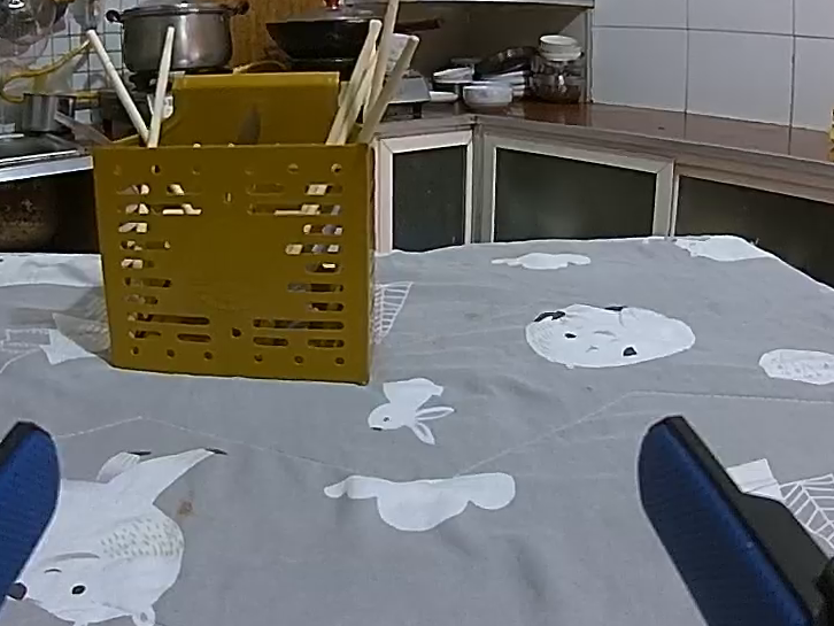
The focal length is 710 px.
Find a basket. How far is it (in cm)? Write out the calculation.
Pixel: (237, 256)
Endpoints: (99, 241), (372, 256)
Apparent size = sqrt((372 - 99)**2 + (256 - 241)**2) = 273 px
True size ~ 15.4 cm
Depth = focal length * true size / apparent size = 710 * 15.4 / 273 = 40.1 cm
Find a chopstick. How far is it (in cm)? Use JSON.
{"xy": [160, 91], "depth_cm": 44.2}
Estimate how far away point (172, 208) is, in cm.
37.6
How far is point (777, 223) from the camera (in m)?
1.160
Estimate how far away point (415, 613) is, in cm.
21.1
